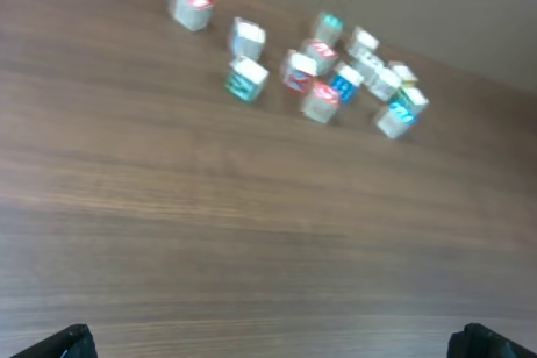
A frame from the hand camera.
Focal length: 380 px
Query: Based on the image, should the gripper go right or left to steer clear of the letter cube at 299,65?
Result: left
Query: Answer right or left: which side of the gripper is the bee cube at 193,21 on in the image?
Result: left
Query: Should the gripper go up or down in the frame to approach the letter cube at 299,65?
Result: up
